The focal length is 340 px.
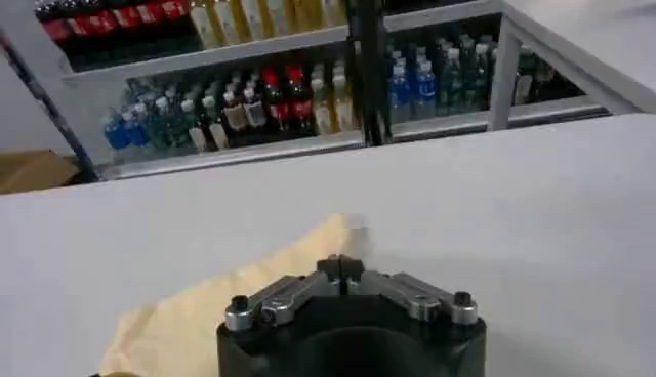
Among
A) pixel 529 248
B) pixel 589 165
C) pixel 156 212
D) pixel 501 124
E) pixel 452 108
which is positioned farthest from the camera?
pixel 452 108

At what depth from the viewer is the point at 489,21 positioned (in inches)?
42.05

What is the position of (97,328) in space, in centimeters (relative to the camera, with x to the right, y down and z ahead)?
(-15.1, 8.6, 21.6)

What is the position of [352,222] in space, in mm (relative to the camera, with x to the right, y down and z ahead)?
(15, 21, 251)

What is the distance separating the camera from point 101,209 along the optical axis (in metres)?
0.315

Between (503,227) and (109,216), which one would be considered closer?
(503,227)

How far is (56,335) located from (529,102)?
1228 millimetres

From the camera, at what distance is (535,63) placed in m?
0.995

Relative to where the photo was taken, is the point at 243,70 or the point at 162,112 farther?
the point at 243,70

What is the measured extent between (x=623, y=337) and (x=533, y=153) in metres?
0.158

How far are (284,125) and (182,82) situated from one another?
428mm

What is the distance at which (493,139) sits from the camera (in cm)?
30.1

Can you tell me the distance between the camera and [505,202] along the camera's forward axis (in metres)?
0.243

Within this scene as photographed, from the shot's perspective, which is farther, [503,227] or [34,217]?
[34,217]

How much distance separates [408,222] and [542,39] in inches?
18.48

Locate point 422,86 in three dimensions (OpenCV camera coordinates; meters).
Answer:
(0.273, -0.327, 1.021)

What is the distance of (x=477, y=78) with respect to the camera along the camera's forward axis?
1.017 metres

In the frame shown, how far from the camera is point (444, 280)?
203 mm

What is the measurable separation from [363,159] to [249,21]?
825mm

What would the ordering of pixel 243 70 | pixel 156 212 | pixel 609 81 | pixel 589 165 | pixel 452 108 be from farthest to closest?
1. pixel 243 70
2. pixel 452 108
3. pixel 609 81
4. pixel 156 212
5. pixel 589 165

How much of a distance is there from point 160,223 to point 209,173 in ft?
0.228

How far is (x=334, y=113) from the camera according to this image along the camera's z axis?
1.106 metres

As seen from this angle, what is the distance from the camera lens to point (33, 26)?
3.134 ft
